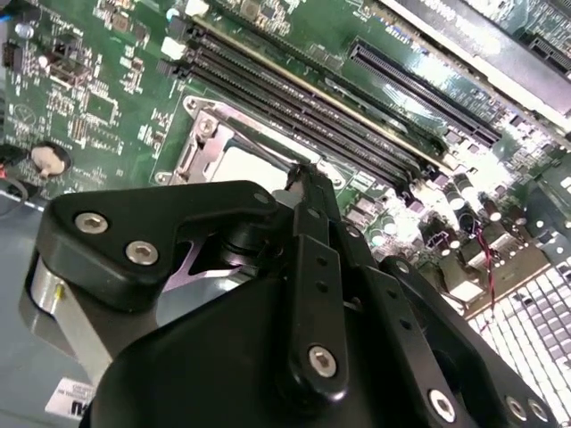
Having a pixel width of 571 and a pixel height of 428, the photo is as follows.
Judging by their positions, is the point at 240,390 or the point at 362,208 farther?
the point at 362,208

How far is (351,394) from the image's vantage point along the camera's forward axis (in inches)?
2.72

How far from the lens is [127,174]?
8.92 inches

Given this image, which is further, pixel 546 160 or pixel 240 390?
pixel 546 160

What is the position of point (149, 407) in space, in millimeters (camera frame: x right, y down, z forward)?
(-20, 29, 51)

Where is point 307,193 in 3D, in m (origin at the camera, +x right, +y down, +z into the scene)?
(0.009, -0.007, 0.142)

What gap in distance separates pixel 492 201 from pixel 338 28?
0.139 m

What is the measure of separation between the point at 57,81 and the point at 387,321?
0.210m

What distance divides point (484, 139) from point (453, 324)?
11.9 cm

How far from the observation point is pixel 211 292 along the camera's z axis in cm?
26.5

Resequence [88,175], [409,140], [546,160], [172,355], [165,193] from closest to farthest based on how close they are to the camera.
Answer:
[172,355]
[165,193]
[409,140]
[546,160]
[88,175]

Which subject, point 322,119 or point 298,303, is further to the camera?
point 322,119

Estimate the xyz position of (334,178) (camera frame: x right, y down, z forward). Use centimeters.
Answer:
(3.0, -2.0, 21.3)

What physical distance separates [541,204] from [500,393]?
0.168 metres

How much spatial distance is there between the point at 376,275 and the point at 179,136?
0.495ft

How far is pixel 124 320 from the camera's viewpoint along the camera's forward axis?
2.84 inches

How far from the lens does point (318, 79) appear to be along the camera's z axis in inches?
6.32

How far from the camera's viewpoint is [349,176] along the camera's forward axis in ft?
0.698

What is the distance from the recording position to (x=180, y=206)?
9.4 centimetres

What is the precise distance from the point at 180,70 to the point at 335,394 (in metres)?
0.158

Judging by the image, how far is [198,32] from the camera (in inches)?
6.24

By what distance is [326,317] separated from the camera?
0.075 metres

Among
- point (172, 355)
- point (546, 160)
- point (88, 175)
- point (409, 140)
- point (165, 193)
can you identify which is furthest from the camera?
point (88, 175)
